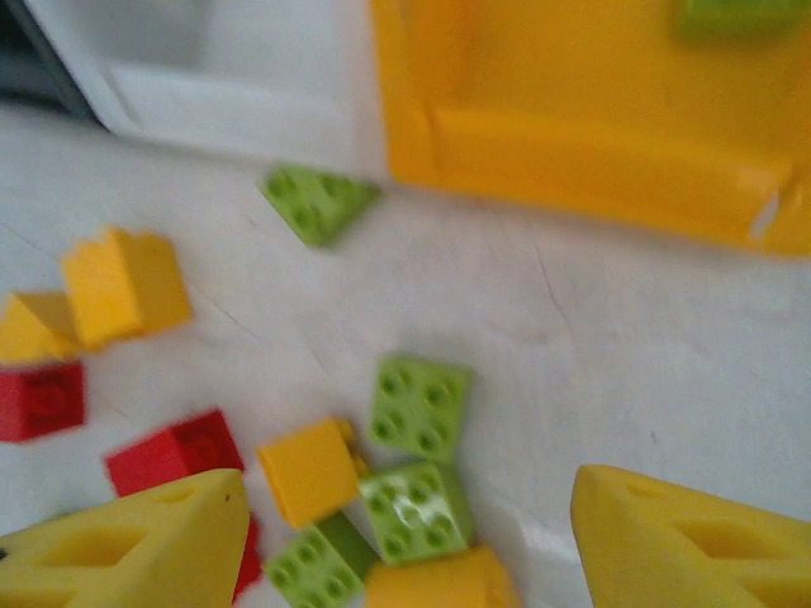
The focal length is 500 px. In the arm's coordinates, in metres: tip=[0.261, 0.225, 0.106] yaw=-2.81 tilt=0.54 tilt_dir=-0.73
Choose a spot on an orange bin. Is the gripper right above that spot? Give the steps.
Orange bin: pixel (559, 104)
Going straight down, the gripper lands at: (479, 400)
Error right in the image ≈ 0.029 m
Error up in the image ≈ 0.104 m
Image right, in the arm's axes = (cos(yaw), sin(yaw)) = (cos(-2.81), sin(-2.81)) = (-0.946, -0.326)
Image up, in the arm's axes = (-sin(yaw), cos(yaw)) = (0.326, -0.946)
Move = error right × image right + error up × image up = 0.029 × (-0.946, -0.326) + 0.104 × (0.326, -0.946) = (0.006, -0.108) m
New position = tip + move = (0.261, 0.225) + (0.006, -0.108) = (0.267, 0.117) m
Distance to move = √(0.006² + (-0.108)²) = 0.108 m
Lined up (within 0.02 m)? 0.108 ≥ 0.02, so no
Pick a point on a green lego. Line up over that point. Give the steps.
Green lego: pixel (418, 509)
Going straight down, the gripper lands at: (479, 400)
Error right in the image ≈ -0.019 m
Error up in the image ≈ -0.037 m
Image right, in the arm's axes = (cos(yaw), sin(yaw)) = (cos(-2.81), sin(-2.81)) = (-0.946, -0.326)
Image up, in the arm's axes = (-sin(yaw), cos(yaw)) = (0.326, -0.946)
Move = error right × image right + error up × image up = -0.019 × (-0.946, -0.326) + (-0.037) × (0.326, -0.946) = (0.006, 0.041) m
New position = tip + move = (0.261, 0.225) + (0.006, 0.041) = (0.267, 0.266) m
Distance to move = √(0.006² + 0.041²) = 0.041 m
Already lined up (within 0.02 m)? 0.041 ≥ 0.02, so no
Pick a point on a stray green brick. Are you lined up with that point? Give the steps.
Stray green brick: pixel (421, 395)
Going straight down, the gripper lands at: (479, 400)
Error right in the image ≈ -0.016 m
Error up in the image ≈ 0.005 m
Image right, in the arm's axes = (cos(yaw), sin(yaw)) = (cos(-2.81), sin(-2.81)) = (-0.946, -0.326)
Image up, in the arm's axes = (-sin(yaw), cos(yaw)) = (0.326, -0.946)
Move = error right × image right + error up × image up = -0.016 × (-0.946, -0.326) + 0.005 × (0.326, -0.946) = (0.017, 0.000) m
New position = tip + move = (0.261, 0.225) + (0.017, 0.000) = (0.278, 0.225) m
Distance to move = √(0.017² + 0.000²) = 0.017 m
Lined up (within 0.02 m)? 0.017 < 0.02, so yes
